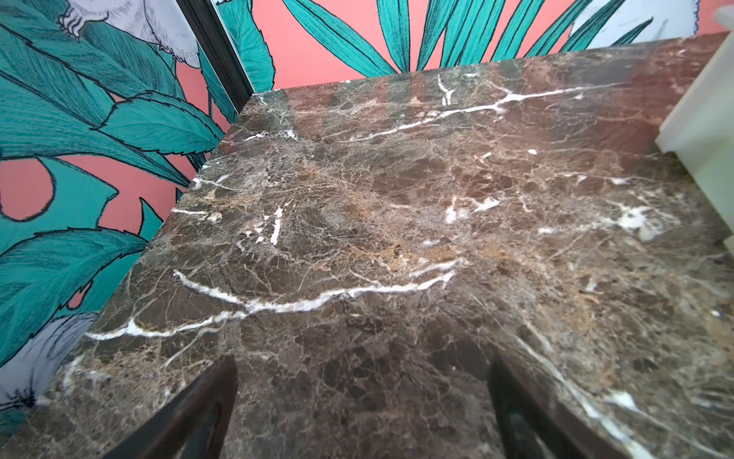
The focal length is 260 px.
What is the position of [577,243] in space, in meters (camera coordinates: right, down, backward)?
(0.145, 0.014, -0.171)

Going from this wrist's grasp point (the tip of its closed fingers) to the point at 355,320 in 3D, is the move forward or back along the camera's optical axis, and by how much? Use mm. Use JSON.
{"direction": "forward", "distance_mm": 74}

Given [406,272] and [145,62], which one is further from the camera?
[145,62]

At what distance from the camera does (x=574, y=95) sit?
26.0cm

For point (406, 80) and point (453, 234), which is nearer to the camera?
point (453, 234)

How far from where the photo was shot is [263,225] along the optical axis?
234mm

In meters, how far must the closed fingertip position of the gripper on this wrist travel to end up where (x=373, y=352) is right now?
0.07

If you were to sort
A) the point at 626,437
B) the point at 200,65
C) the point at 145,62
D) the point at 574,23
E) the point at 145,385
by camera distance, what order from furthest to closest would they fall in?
the point at 200,65 → the point at 574,23 → the point at 145,62 → the point at 145,385 → the point at 626,437

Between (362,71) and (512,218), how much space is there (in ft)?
1.04

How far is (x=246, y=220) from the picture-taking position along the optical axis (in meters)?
0.24

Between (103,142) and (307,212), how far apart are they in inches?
8.65

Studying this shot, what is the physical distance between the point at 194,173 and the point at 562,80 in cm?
46.8

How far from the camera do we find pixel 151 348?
18.4cm

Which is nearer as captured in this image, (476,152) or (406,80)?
(476,152)

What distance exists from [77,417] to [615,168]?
41.2 cm

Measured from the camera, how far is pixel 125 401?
0.540 ft

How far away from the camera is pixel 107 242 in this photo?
26.1cm

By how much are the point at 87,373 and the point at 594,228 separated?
1.192 feet

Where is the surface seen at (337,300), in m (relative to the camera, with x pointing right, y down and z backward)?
(-0.015, 0.051, -0.179)

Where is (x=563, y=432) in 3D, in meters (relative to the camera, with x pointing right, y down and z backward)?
(0.049, 0.047, -0.062)

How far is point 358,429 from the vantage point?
0.441ft

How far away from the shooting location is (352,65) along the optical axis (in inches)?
15.45

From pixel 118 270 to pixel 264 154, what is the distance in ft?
0.62

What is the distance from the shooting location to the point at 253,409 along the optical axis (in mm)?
149

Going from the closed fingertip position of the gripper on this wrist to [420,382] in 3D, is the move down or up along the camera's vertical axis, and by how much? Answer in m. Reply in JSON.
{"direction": "down", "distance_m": 0.032}

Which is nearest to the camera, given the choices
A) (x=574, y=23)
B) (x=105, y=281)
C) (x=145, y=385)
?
(x=145, y=385)

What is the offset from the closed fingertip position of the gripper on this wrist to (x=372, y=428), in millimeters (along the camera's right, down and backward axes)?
(8, 50, -39)
